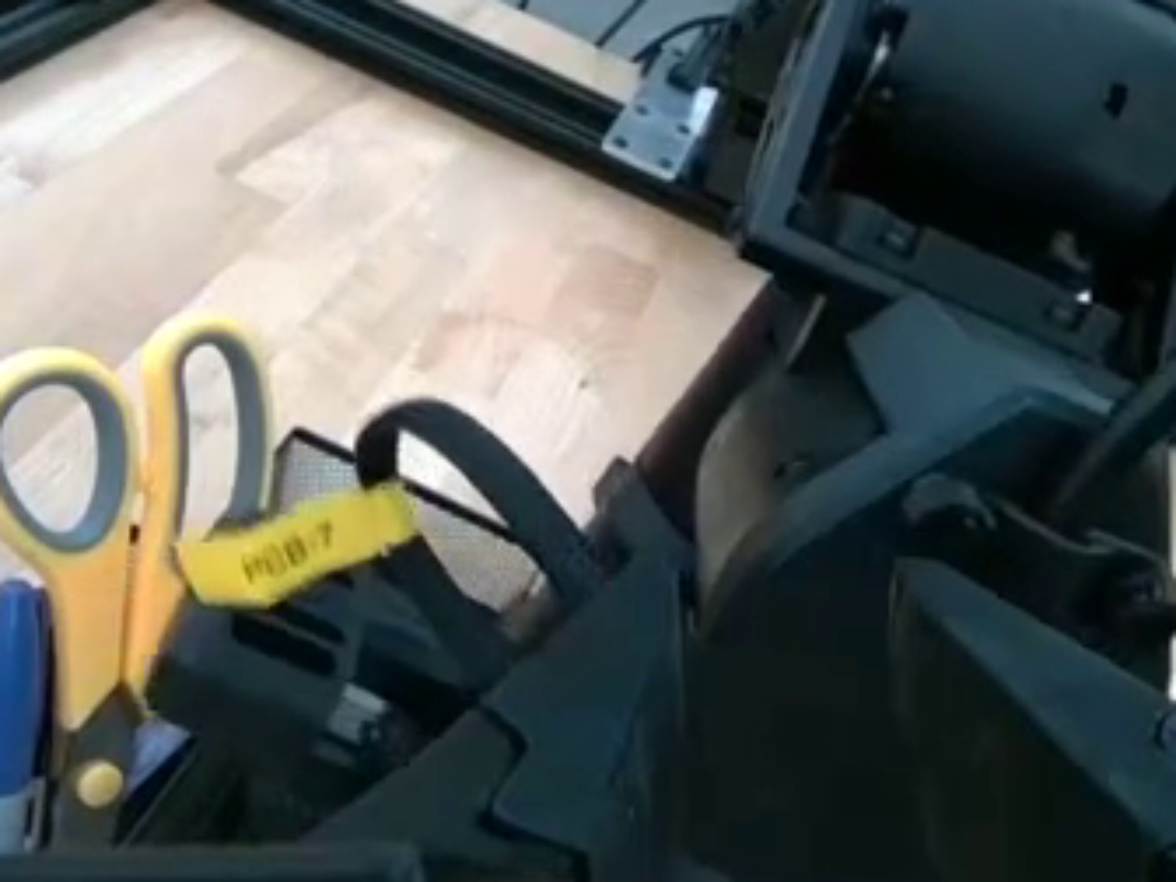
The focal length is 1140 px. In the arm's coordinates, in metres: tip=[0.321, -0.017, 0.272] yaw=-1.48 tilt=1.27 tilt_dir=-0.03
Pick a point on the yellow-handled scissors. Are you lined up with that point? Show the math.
Yellow-handled scissors: pixel (120, 593)
Spot straight below the gripper: below the image
Error right in the image ~ -0.081 m
Error up in the image ~ 0.084 m
Image right, in the arm's axes = (cos(yaw), sin(yaw)) = (cos(-1.48), sin(-1.48)) = (0.091, -0.996)
Image up, in the arm's axes = (-sin(yaw), cos(yaw)) = (0.996, 0.091)
Move = error right * image right + error up * image up = -0.081 * (0.091, -0.996) + 0.084 * (0.996, 0.091) = (0.076, 0.088) m
New position = tip + move = (0.321, -0.017) + (0.076, 0.088) = (0.397, 0.071) m
Distance to move = sqrt(0.076**2 + 0.088**2) = 0.116 m
Lined up (within 0.02 m)? 0.116 >= 0.02, so no
